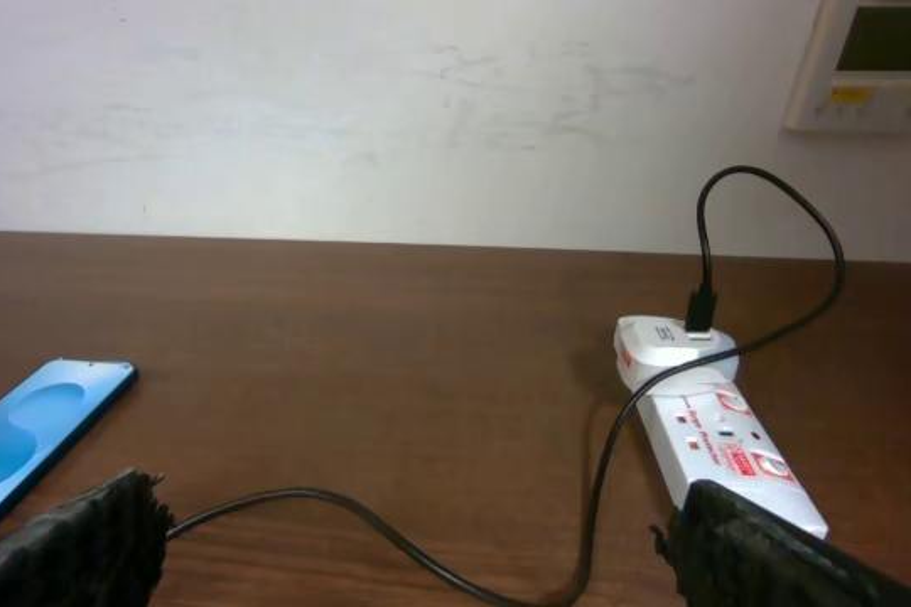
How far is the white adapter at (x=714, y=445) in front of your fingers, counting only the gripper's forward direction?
Roughly 17.7 cm.
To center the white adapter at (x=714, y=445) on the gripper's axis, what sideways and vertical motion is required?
It's 16.5 cm right and 13.2 cm down in the gripper's frame.
